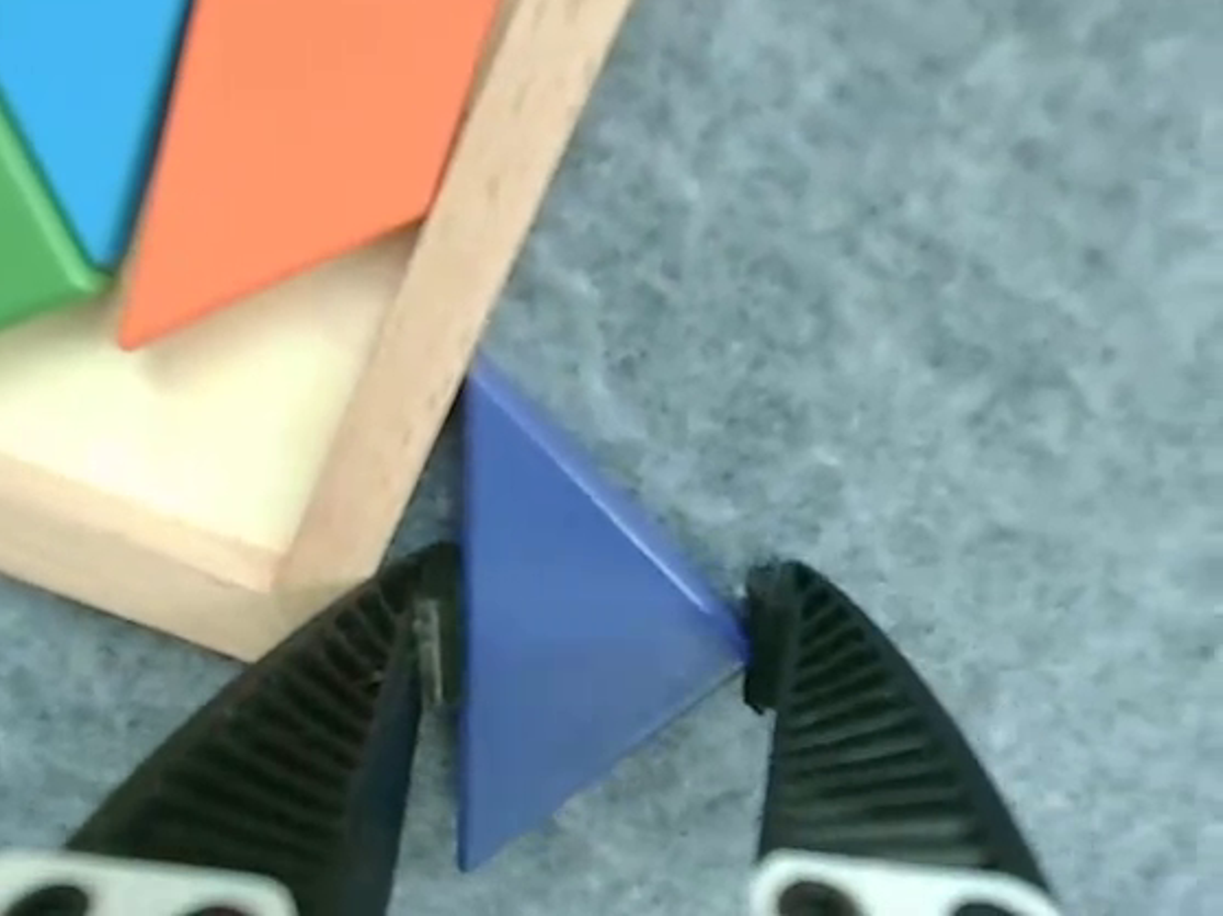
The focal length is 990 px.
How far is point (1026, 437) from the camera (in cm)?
11.5
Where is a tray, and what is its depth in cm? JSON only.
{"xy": [481, 237], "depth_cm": 9.8}
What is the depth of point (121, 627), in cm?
12.1
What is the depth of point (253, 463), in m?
0.113
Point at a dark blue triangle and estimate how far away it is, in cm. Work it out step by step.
Pixel: (555, 621)
Opposite edges: (463, 612), (741, 615)
Apparent size = sqrt((741 - 463)**2 + (615 - 612)**2) = 278 px
Physical size ~ 3.1 cm
Depth = focal length * physical size / apparent size = 990 * 3.1 / 278 = 11.0 cm
